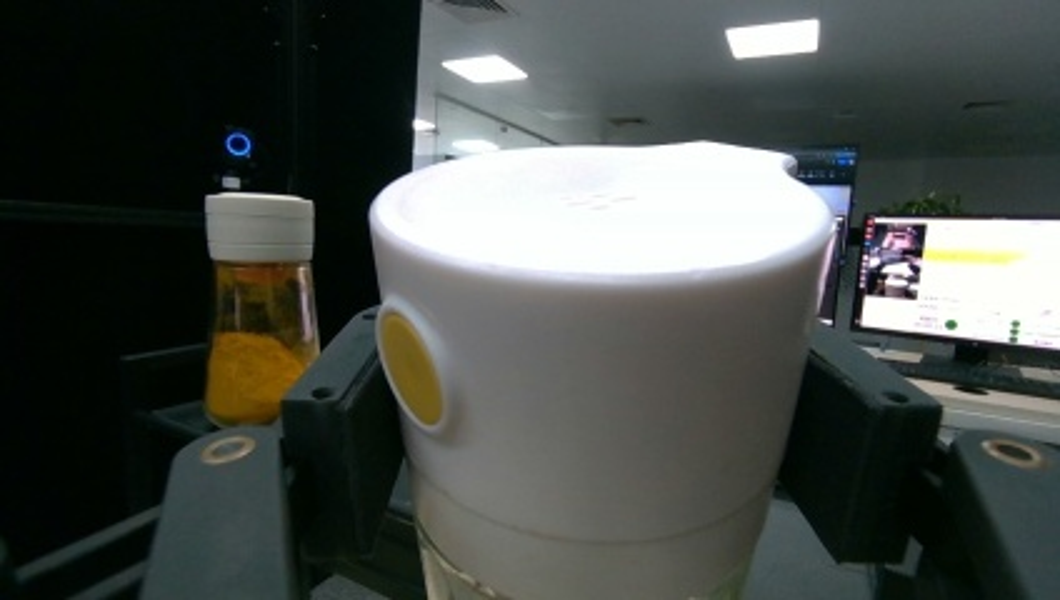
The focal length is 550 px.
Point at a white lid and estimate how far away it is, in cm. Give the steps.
Pixel: (258, 223)
Endpoints: (260, 193), (260, 261)
Size in pixels = 261 - 193 = 68 px
Physical size: about 3.3 cm
Depth = focal length * physical size / size in pixels = 550 * 3.3 / 68 = 26.7 cm
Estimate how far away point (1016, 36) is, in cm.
348.2
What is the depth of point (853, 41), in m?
3.751
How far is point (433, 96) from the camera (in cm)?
512.6
